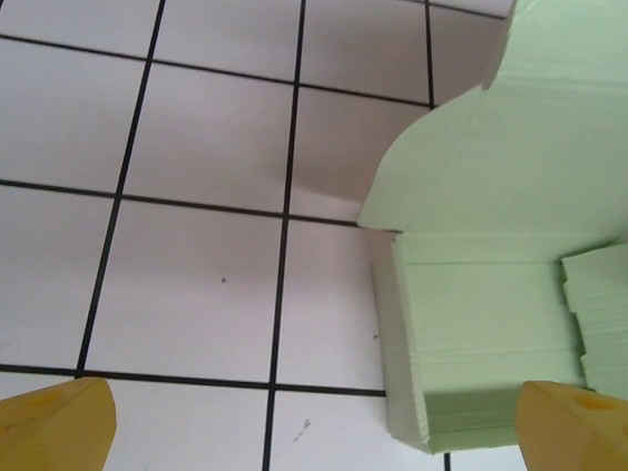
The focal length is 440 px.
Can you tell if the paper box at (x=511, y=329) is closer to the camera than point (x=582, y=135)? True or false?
false

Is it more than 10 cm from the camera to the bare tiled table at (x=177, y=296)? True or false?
true

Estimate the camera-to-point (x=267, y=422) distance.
approximately 23.1 cm

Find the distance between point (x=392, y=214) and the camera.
approximately 21.6 cm

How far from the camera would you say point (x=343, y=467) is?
approximately 23.0 cm

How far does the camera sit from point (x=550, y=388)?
approximately 8.4 cm

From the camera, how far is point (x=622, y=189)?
approximately 22.4 cm

